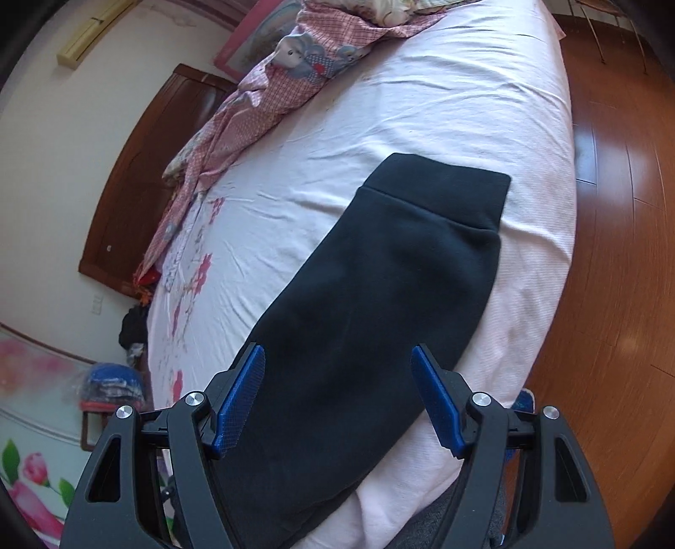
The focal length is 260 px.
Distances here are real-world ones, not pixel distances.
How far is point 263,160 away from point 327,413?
21.10 inches

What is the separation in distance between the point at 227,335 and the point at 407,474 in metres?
0.331

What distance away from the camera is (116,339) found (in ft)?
4.930

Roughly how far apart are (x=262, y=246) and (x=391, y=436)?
0.320m

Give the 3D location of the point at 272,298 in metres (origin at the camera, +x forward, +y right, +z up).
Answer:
(0.323, -0.083, -0.019)

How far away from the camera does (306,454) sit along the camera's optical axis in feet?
0.655

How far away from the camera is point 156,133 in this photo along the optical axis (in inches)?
51.50

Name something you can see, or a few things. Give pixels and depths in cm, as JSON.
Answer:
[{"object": "waistband", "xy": [443, 186], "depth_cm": 18.3}, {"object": "rumpled pink patterned quilt", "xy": [253, 110], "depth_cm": 53.4}, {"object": "dark pants", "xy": [380, 287], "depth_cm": 19.6}]

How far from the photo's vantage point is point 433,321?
166mm

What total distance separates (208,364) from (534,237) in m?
0.497

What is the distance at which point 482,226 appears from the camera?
160 millimetres

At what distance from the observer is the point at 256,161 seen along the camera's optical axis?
564 millimetres

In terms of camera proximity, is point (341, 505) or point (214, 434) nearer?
point (214, 434)

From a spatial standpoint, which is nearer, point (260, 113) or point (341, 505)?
point (341, 505)

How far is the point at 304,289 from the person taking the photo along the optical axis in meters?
0.235

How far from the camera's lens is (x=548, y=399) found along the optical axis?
42.2 centimetres

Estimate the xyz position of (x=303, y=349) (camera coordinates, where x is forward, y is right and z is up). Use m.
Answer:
(0.228, -0.031, -0.059)

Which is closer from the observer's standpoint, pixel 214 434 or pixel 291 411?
pixel 214 434
